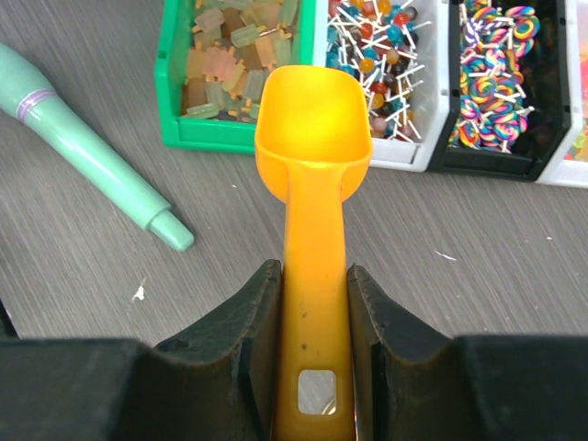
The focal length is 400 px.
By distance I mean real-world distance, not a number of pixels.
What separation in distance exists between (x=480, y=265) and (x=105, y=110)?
397mm

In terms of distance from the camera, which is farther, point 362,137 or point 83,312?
point 83,312

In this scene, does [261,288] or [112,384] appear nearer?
[112,384]

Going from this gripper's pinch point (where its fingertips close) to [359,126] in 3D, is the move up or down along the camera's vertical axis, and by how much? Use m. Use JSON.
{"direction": "up", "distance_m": 0.066}

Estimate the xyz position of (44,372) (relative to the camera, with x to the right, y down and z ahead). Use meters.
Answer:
(-0.020, 0.012, 0.033)

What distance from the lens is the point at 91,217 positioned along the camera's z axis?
0.37 metres

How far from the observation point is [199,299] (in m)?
0.36

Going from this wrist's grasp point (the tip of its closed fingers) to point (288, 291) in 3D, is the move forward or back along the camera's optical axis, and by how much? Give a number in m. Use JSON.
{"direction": "back", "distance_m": 0.021}

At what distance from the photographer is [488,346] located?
0.03 m

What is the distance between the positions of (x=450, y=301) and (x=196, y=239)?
10.04 inches

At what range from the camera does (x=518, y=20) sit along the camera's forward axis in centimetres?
37.8

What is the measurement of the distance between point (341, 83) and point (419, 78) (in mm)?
198

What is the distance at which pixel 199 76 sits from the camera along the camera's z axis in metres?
0.37

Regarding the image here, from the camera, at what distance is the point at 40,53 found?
1.265 feet

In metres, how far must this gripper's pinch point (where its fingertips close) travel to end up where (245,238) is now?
0.23

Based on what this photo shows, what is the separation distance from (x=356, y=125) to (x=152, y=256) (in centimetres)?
24.6

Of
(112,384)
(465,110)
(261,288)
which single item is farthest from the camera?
(465,110)

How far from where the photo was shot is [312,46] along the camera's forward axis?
329 millimetres

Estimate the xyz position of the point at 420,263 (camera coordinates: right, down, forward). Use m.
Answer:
(0.127, 0.043, 0.390)

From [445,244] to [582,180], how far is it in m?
0.16

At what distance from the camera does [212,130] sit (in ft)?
1.14

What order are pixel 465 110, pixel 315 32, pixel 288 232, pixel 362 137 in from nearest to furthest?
pixel 288 232 < pixel 362 137 < pixel 315 32 < pixel 465 110

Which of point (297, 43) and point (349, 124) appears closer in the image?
point (349, 124)

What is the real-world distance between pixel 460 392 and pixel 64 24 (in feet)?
1.54

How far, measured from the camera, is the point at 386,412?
0.06m

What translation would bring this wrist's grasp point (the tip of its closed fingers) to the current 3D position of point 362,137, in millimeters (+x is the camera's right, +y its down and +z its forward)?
(25, -60, 42)

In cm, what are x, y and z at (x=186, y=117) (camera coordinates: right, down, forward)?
(-9.3, -9.1, 35.8)
